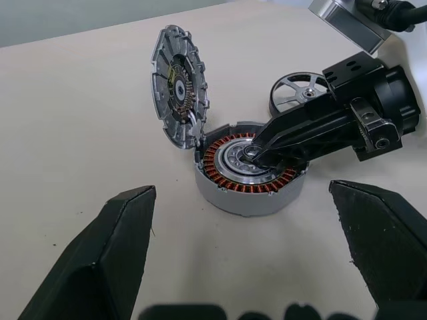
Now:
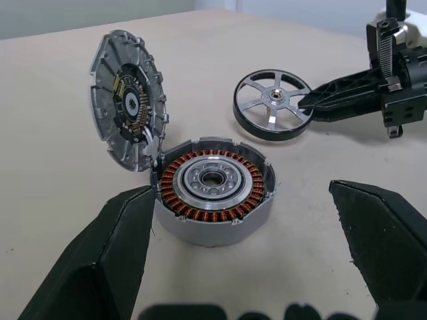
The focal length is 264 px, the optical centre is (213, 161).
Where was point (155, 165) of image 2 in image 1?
[198, 145]
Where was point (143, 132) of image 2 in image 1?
[189, 115]
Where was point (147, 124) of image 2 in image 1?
[192, 108]
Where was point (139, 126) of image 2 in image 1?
[185, 110]
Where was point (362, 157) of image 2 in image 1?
hidden
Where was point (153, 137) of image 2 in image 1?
[197, 120]
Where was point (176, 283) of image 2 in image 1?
[216, 246]
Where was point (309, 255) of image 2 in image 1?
[339, 230]
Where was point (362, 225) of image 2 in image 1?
on the gripper
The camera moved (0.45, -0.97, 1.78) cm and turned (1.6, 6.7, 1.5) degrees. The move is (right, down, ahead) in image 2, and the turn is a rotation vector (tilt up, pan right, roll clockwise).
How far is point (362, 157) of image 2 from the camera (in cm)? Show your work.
Match in image 1: hidden, so can't triangulate
Depth ≈ 23.6 cm
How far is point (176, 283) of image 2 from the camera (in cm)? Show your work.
Match in image 1: (216, 246)
Lens distortion: small
With the camera's turn undone = (216, 246) rotated by (-1.6, -6.7, -1.5) degrees = (187, 255)
Disparity in y = 255 - 283 = -28 px
Pixels from centre = 255 - 161 = 94 px
Depth = (focal length * move down - pixels from centre * move ahead) / disparity = (264 * (-0.97) - 94 * 1.78) / (-28) = (-256.08 - 167.32) / (-28) = -423.4 / (-28) = 15.1 cm
